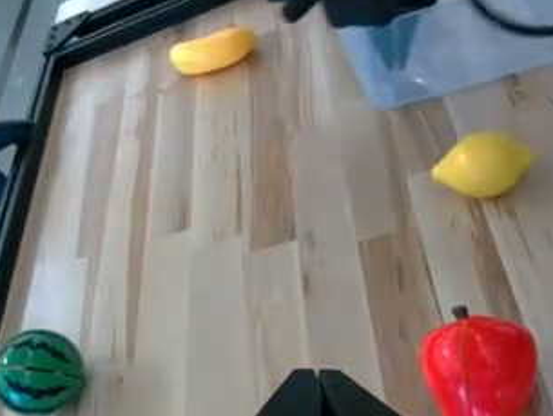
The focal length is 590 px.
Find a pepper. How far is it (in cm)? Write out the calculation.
Position in the image: (479, 353)
Edge pixels: (421, 366), (537, 366)
Size in the image = 537 - 421 = 116 px
Real size ≈ 5.8 cm
Depth = focal length · real size / size in the image = 590 · 5.8 / 116 = 29.5 cm
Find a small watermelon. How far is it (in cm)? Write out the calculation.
Position in the image: (40, 375)
Edge pixels: (18, 334), (55, 409)
Size in the image = √((55 - 18)² + (409 - 334)²) = 84 px
Real size ≈ 5.8 cm
Depth = focal length · real size / size in the image = 590 · 5.8 / 84 = 40.7 cm
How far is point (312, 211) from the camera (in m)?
0.453
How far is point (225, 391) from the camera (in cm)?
39.4
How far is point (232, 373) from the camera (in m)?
0.399
